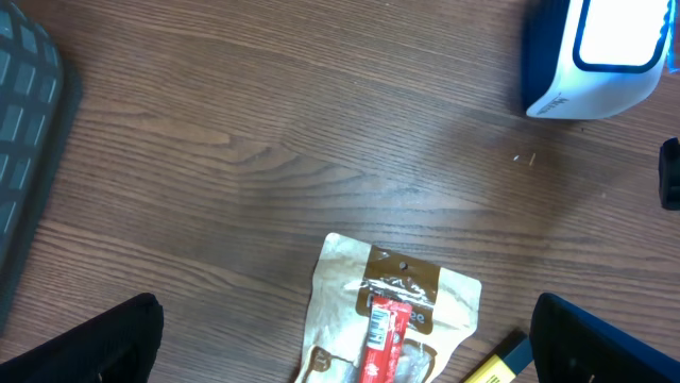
The sideways correction needed to align the end effector with the packet seen at <362, 271> is 2cm right.
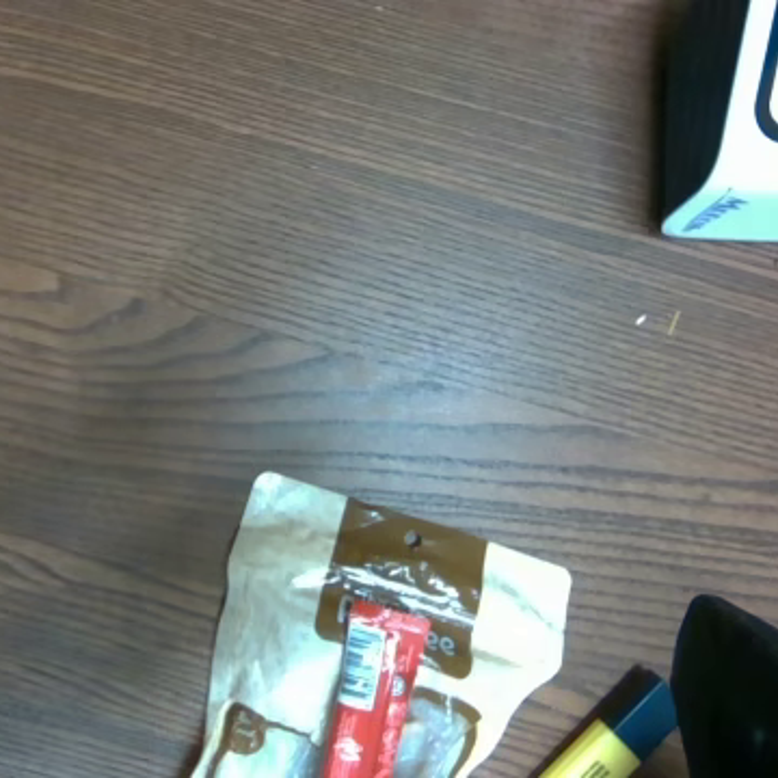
The sideways correction needed to align the end effector with the yellow highlighter seen at <634, 722> is 16cm right.
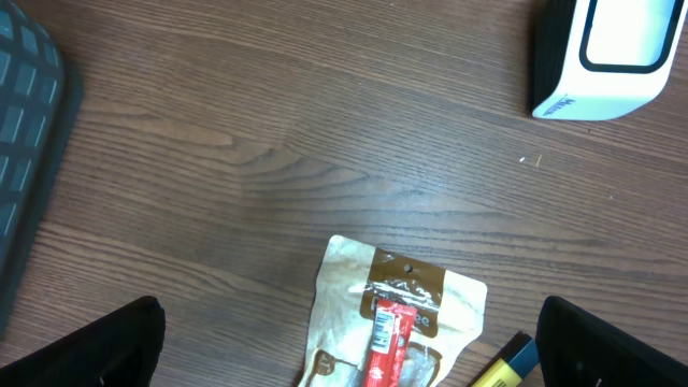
The sideways correction needed to align the end effector with the highlighter seen at <512, 367> is 15cm right.
